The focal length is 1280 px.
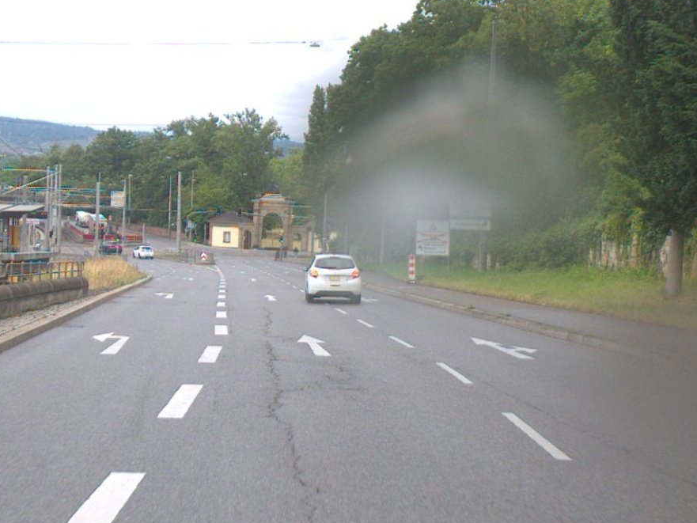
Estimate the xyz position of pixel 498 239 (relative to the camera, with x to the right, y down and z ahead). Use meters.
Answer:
(7.47, -1.07, 64.12)

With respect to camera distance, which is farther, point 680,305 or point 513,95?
point 513,95

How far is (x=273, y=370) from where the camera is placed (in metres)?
16.2

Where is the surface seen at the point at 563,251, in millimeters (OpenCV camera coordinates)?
(8508, -390, 50708)

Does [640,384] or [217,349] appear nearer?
[640,384]

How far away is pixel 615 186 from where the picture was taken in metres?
49.6

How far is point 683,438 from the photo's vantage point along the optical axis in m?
10.7

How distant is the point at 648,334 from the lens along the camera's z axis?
2213cm

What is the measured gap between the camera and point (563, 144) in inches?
2174

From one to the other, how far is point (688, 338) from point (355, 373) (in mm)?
7290

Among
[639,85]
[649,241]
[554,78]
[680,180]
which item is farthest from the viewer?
[554,78]

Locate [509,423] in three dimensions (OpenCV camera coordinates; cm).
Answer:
(145, 138, 1150)

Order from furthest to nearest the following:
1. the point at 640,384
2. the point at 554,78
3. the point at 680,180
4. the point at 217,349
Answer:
the point at 554,78 > the point at 680,180 > the point at 217,349 > the point at 640,384

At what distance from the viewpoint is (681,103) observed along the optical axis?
90.5 ft

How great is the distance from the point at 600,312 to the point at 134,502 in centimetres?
2238

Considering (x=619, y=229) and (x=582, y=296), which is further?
(x=619, y=229)

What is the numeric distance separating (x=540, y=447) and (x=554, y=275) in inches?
1379

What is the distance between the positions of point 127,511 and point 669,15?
24103 millimetres

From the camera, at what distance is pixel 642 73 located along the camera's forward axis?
97.6 ft

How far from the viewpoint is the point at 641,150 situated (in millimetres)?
31410

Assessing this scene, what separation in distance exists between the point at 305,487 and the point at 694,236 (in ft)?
105

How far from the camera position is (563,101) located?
57756 millimetres

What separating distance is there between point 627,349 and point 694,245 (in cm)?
1915
